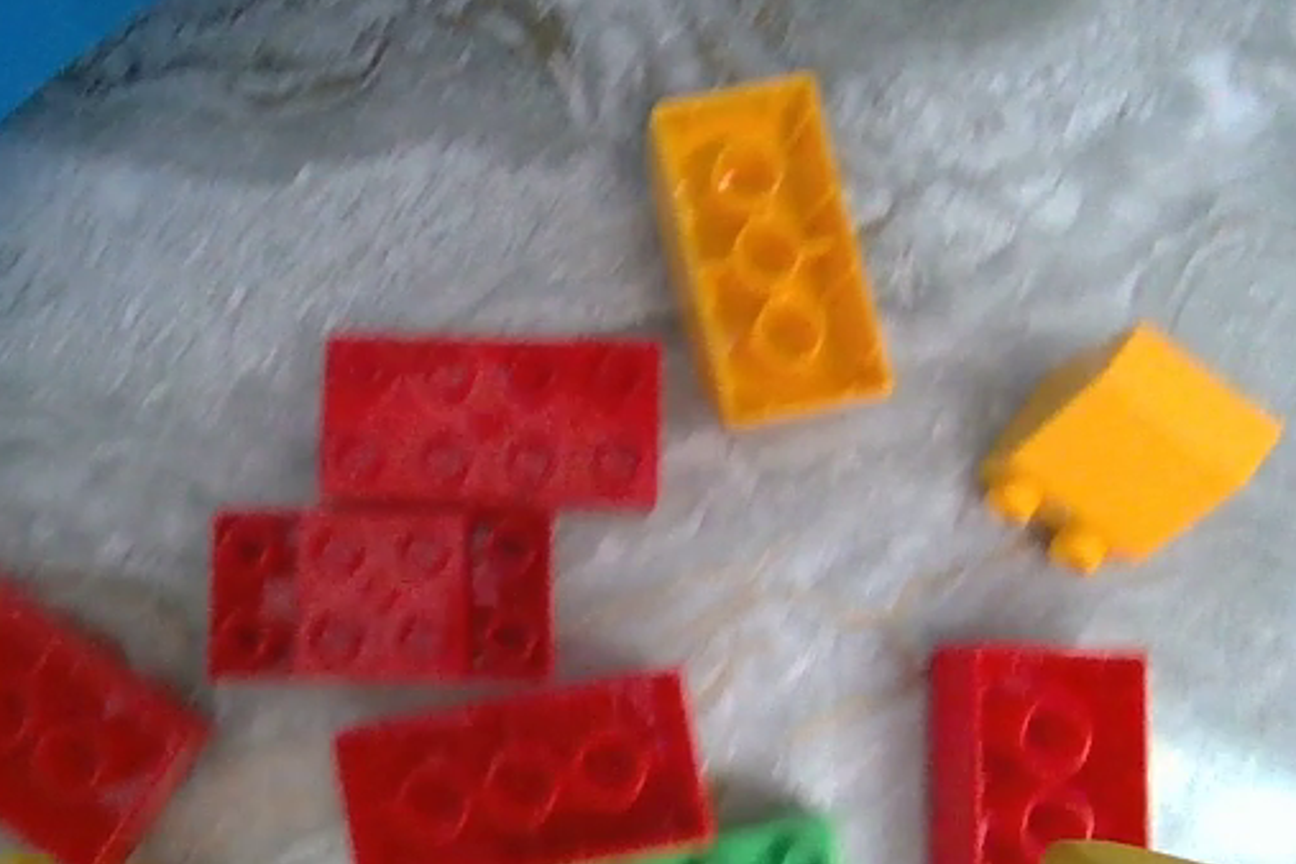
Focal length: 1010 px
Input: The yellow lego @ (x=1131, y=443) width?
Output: 3.6 centimeters.
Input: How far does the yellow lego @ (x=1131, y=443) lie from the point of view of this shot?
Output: 17.8 centimeters.
